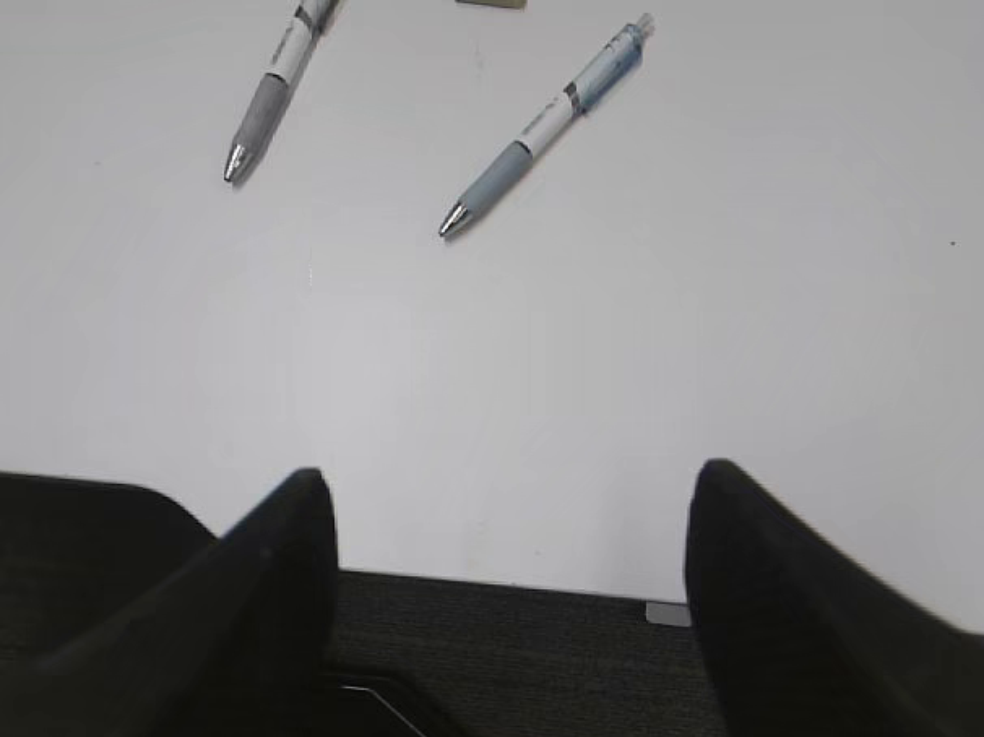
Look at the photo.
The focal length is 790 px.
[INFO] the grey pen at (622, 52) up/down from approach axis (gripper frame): up by 5.0cm
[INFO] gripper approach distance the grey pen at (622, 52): 28.7cm
